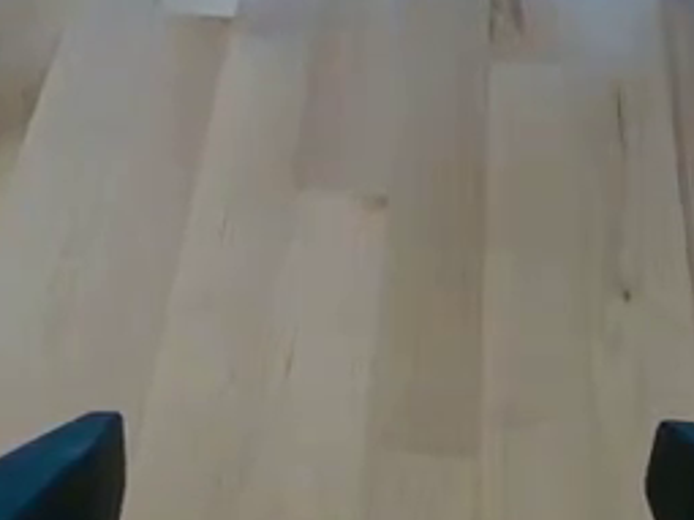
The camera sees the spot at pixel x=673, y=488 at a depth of 10.1 cm.
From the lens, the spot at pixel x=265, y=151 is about 45.1 cm away.
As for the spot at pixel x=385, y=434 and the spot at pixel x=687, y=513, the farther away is the spot at pixel x=385, y=434.
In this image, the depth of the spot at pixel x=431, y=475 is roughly 35.9 cm.
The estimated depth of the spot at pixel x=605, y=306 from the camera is 40.5 cm.
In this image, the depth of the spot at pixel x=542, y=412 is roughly 37.6 cm.
